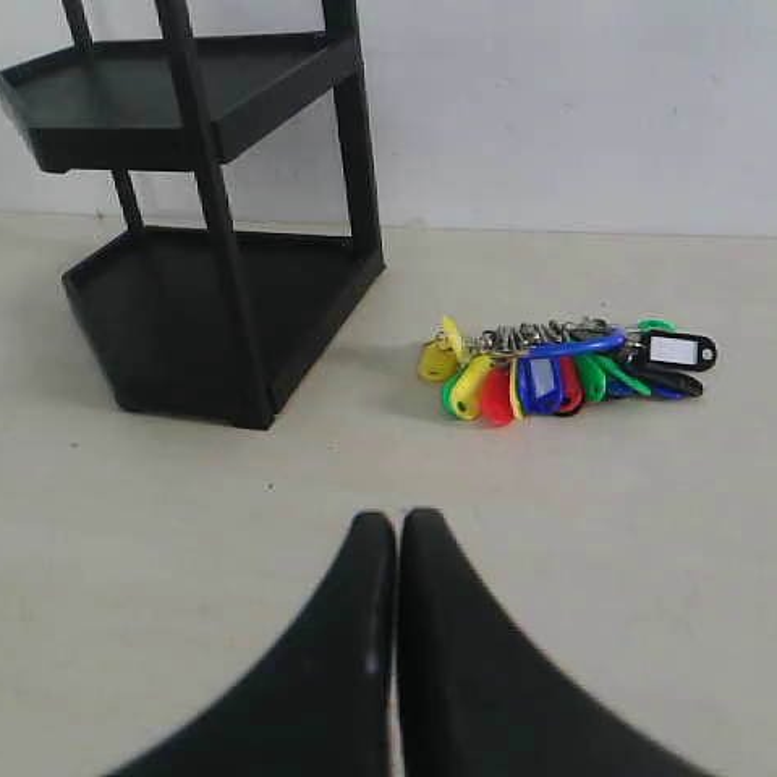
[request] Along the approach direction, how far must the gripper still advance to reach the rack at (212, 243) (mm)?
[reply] 310
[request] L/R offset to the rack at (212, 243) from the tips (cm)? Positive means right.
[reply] -9.5
